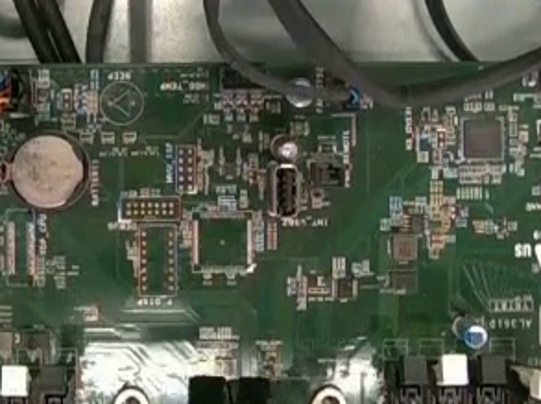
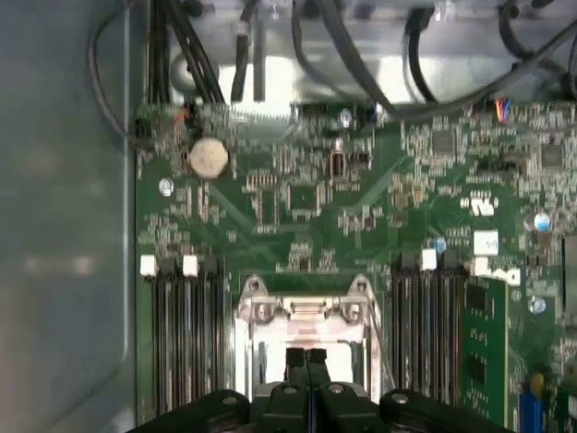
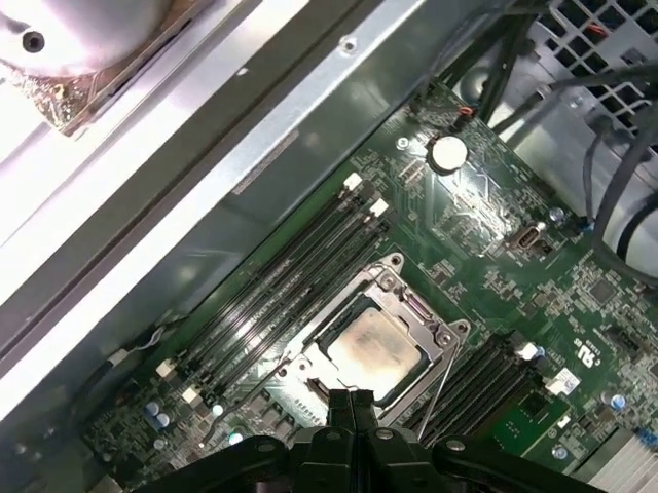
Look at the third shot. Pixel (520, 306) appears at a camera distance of 24.0cm.
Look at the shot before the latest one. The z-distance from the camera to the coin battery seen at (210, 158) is 18.7cm.
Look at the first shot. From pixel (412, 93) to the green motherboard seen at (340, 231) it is 4.4cm.
